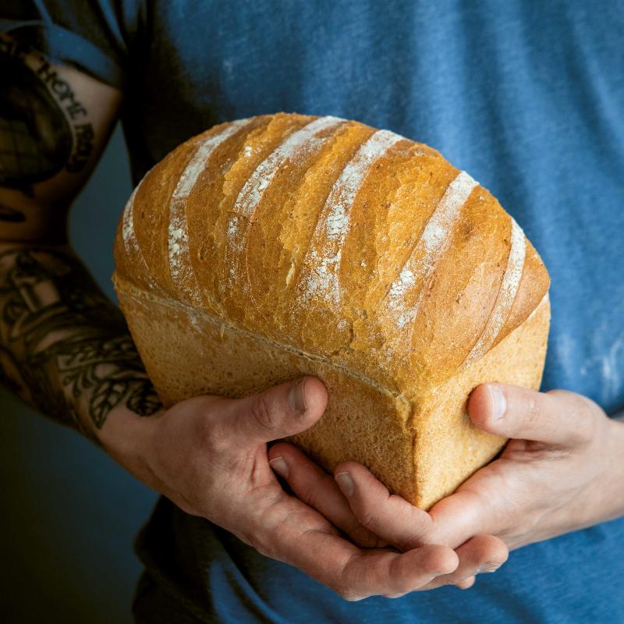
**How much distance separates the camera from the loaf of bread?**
42.7 centimeters

